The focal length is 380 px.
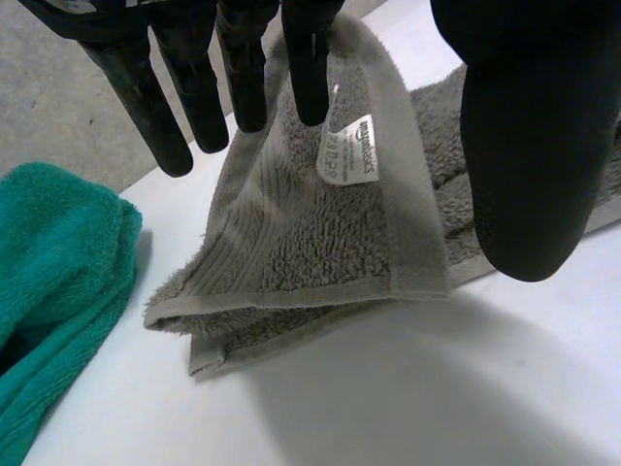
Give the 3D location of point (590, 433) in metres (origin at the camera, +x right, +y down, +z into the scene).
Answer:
(0.078, 0.056, 0.106)

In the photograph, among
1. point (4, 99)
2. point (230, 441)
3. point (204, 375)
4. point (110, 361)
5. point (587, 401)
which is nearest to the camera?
point (587, 401)

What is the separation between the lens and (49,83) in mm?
489

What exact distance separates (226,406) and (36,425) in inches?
4.89

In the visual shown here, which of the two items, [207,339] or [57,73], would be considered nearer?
[207,339]

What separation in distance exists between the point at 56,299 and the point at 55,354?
0.035 meters

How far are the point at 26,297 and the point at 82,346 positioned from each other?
45 millimetres

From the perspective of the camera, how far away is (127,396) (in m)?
0.198

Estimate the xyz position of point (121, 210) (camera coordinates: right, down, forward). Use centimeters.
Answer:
(-13.8, -1.9, 27.6)

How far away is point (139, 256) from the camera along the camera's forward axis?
12.64 inches

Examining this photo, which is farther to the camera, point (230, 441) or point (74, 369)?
point (74, 369)

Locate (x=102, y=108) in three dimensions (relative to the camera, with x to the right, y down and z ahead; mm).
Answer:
(-291, -178, 525)

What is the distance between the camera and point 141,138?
1.842 feet

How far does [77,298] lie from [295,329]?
14.4cm

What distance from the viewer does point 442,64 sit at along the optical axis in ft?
1.034

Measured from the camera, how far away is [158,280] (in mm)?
274

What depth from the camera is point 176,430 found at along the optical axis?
6.63 inches

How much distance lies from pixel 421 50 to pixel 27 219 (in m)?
0.356

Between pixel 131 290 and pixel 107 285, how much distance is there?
34 millimetres

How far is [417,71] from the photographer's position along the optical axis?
331 mm

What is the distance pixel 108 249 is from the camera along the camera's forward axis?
0.240m

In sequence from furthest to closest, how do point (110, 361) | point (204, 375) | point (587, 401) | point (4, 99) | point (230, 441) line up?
point (4, 99) → point (110, 361) → point (204, 375) → point (230, 441) → point (587, 401)

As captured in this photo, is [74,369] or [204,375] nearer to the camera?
[204,375]
